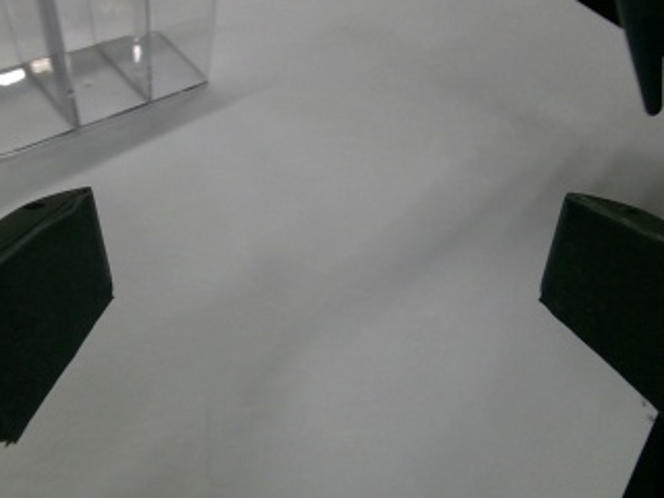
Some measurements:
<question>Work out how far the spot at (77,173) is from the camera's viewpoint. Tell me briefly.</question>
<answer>Depth: 21 cm.</answer>
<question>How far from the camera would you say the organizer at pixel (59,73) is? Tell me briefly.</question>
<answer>The depth is 19 cm.</answer>
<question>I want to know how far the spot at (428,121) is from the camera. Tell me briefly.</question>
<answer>That's 31 cm.</answer>
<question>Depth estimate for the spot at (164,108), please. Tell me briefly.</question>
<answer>25 cm, roughly.</answer>
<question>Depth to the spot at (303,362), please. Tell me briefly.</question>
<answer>Somewhere near 19 cm.</answer>
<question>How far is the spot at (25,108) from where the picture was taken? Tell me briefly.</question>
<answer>The spot at (25,108) sits about 20 cm away.</answer>
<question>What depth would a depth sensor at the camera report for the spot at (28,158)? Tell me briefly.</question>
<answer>20 cm, roughly.</answer>
